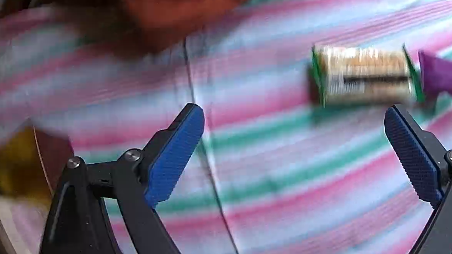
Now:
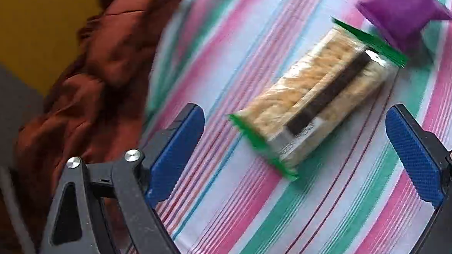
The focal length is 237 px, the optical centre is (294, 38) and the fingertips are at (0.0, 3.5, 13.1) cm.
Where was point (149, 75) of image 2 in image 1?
out of view
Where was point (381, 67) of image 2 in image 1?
[409, 92]
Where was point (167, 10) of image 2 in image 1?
out of view
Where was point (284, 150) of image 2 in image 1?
[332, 87]
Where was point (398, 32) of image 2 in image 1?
[430, 81]
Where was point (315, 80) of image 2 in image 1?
[375, 66]
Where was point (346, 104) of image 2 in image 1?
[380, 94]
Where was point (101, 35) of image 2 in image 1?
out of view
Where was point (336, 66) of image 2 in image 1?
[389, 67]
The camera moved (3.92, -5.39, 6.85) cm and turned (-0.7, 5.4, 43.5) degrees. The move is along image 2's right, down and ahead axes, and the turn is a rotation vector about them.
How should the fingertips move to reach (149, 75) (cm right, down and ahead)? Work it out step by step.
Match in image 1: out of view, so can't triangulate
Estimated depth: about 16.8 cm
Right of the camera: about -12.0 cm
Down from the camera: about 3.1 cm
Offset = (right, down, depth) - fingertips = (-12.0, 3.1, 16.8) - (0.0, 3.5, 13.1) = (-12.0, -0.4, 3.7) cm
Between the fingers? no
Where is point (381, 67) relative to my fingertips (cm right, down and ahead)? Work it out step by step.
Match in image 1: (409, 92)
Lens distortion: too large to triangulate
Estimated depth: about 14.5 cm
Right of the camera: about 5.7 cm
Down from the camera: about 1.9 cm
Offset = (right, down, depth) - fingertips = (5.7, 1.9, 14.5) - (0.0, 3.5, 13.1) = (5.7, -1.6, 1.4) cm
Between the fingers? no
